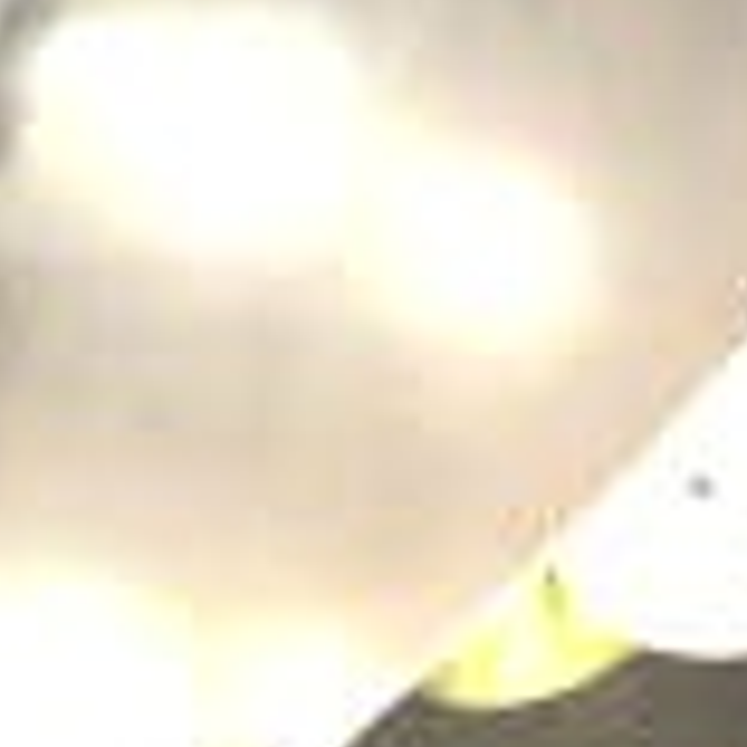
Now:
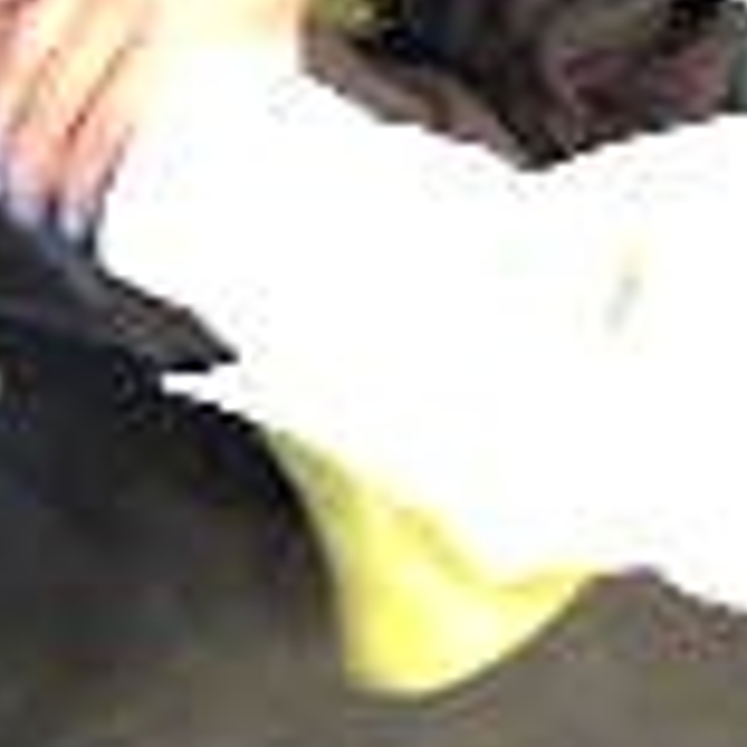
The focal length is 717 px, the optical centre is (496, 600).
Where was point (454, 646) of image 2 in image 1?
[507, 681]
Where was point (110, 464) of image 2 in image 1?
hidden
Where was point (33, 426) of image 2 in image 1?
hidden
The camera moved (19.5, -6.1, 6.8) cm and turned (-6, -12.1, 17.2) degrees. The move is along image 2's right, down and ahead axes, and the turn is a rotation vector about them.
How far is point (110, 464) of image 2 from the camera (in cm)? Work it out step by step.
In image 1: hidden, so can't triangulate
Depth ~ 77.9 cm
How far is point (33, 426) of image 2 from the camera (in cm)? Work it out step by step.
In image 1: hidden, so can't triangulate
Depth ~ 71.7 cm
